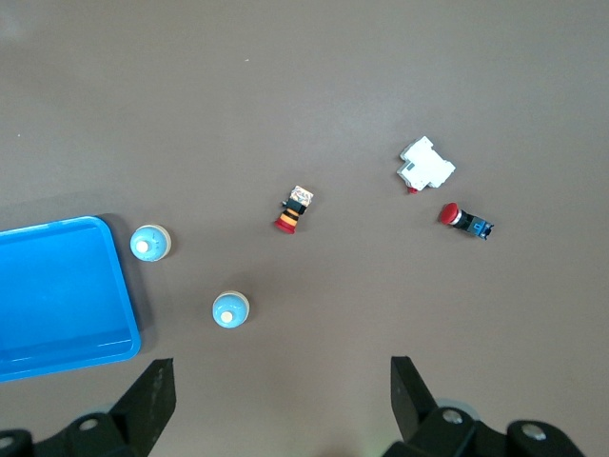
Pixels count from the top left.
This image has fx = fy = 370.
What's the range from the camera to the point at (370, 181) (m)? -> 0.623
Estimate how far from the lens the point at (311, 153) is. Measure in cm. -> 61.7
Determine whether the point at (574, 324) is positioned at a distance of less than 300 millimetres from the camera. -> No
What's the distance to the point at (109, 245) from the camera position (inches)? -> 24.0
